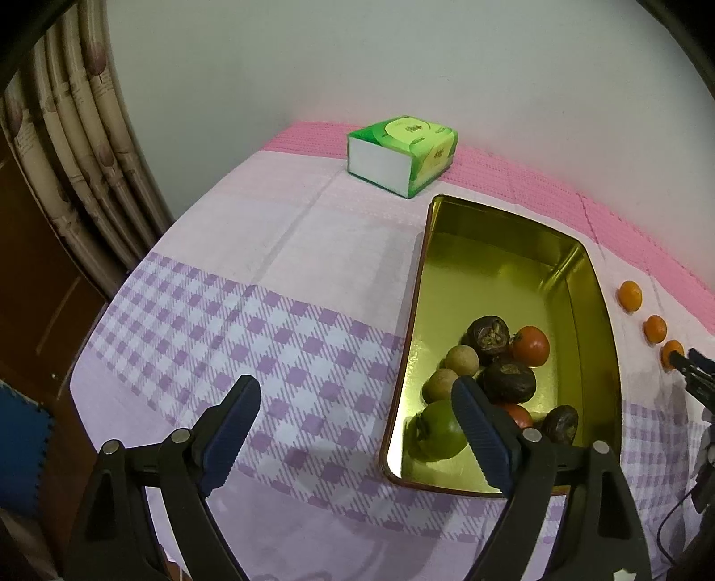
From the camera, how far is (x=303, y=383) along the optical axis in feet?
0.606

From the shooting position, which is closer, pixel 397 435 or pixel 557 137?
pixel 397 435

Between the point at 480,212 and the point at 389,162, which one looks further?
the point at 389,162

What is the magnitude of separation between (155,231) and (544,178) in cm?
122.8

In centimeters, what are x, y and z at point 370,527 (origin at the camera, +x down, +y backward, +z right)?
(14.1, -13.2, 0.9)

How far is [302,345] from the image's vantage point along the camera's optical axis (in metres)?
0.201

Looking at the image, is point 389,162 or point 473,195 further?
point 473,195

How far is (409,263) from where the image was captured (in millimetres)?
249

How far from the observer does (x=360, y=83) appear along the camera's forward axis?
372 mm

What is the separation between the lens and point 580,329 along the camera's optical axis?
7.90 inches

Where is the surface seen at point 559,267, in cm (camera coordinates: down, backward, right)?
(-4.1, -24.4, 22.6)

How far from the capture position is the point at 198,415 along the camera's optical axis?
168 millimetres

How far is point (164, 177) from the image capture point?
72.0 centimetres

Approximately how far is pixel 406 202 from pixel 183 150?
2.379 ft

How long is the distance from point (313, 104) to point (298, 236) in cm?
35.9

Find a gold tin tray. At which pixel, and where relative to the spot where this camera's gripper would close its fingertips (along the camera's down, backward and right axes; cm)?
[501, 268], offset (-7.0, -11.6, 14.5)

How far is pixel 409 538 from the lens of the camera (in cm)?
12.6

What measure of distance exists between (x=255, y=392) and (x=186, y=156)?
2.764ft

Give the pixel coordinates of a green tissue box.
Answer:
[402,154]
